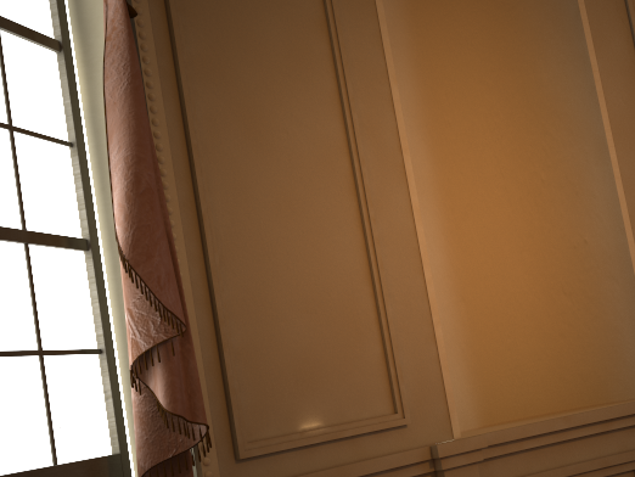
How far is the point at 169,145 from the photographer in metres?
3.33

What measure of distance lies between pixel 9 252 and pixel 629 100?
100 inches

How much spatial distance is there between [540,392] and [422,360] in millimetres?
893

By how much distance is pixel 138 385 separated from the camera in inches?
123

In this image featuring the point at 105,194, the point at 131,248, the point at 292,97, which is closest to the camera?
the point at 131,248

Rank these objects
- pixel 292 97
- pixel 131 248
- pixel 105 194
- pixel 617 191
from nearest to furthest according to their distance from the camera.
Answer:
1. pixel 131 248
2. pixel 105 194
3. pixel 292 97
4. pixel 617 191

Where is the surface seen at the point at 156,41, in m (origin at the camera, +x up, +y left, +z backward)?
(0.60, 0.49, -3.39)

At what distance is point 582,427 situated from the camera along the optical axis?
395 centimetres

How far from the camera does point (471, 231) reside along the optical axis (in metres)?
4.51

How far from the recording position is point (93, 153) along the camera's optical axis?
3444 millimetres

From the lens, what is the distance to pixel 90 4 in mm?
3482

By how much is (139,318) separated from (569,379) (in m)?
2.05

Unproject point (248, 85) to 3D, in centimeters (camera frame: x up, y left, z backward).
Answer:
(50, 22, -360)

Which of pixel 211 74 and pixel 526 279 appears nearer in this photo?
pixel 211 74

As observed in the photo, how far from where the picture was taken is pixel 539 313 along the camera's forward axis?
4.46 m

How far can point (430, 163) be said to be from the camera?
4.49 metres

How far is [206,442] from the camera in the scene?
3.09 metres

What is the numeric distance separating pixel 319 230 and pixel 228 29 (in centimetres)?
72

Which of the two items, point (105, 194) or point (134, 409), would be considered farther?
point (105, 194)

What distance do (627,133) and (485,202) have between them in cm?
66

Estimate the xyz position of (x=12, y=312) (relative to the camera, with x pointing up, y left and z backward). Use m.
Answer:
(-0.19, 0.79, -2.96)

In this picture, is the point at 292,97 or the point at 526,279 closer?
the point at 292,97

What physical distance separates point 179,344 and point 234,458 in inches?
15.3
